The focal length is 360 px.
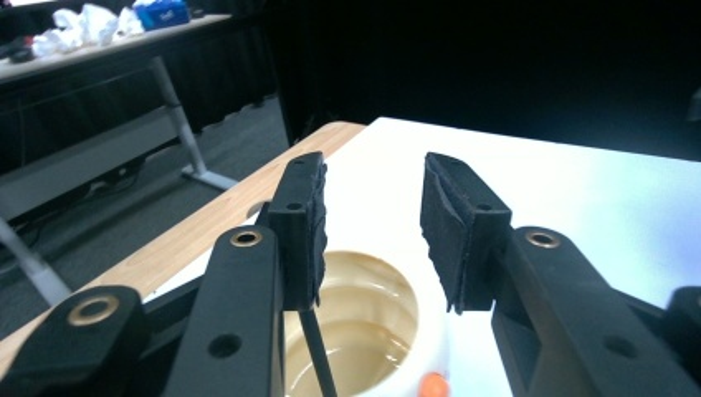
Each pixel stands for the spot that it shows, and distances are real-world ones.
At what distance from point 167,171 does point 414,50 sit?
158.2 centimetres

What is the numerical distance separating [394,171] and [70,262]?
1.581m

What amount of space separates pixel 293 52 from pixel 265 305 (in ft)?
4.796

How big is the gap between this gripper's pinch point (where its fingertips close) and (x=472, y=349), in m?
0.180

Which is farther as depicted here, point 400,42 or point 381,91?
point 381,91

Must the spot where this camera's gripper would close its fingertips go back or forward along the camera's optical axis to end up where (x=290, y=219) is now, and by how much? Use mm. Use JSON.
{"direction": "back", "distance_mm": 29}

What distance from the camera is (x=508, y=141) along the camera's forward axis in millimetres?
469

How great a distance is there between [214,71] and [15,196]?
4.441 ft

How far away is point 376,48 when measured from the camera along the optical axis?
1.122 metres

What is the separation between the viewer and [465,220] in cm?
8.4

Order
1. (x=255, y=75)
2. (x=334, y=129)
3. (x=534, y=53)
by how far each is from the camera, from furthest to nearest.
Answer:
(x=255, y=75), (x=534, y=53), (x=334, y=129)

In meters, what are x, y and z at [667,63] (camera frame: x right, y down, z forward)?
(0.602, -0.257, 0.678)

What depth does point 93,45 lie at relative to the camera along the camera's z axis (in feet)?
3.392

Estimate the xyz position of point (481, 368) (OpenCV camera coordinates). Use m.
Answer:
(0.085, 0.109, 0.231)

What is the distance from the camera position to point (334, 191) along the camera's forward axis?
42.1cm

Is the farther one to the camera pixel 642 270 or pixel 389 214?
pixel 389 214

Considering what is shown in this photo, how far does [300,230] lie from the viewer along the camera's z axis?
83mm

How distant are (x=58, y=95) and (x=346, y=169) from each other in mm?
1477

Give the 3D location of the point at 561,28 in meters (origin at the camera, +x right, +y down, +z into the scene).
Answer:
(0.453, -0.365, 0.766)

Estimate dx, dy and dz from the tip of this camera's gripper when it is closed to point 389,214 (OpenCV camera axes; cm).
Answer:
(3.0, 1.4, 26.2)

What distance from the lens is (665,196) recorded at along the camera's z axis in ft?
1.136

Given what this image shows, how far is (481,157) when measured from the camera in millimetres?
444

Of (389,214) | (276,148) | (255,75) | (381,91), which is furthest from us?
(255,75)

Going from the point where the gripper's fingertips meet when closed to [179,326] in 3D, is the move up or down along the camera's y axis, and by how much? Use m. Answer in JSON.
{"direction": "down", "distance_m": 0.023}

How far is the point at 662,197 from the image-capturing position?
1.129 ft

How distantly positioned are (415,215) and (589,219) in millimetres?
160

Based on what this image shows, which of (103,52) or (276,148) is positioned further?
(276,148)
